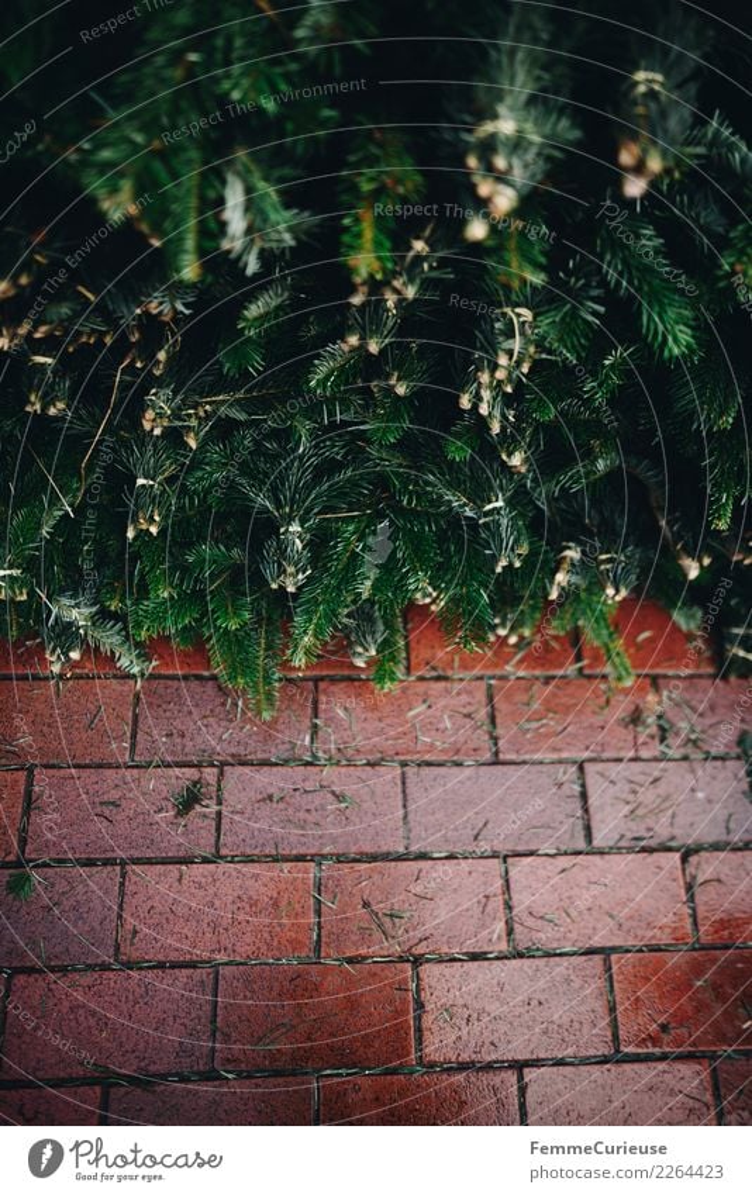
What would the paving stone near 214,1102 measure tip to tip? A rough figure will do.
20 cm

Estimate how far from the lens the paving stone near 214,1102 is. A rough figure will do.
89 cm

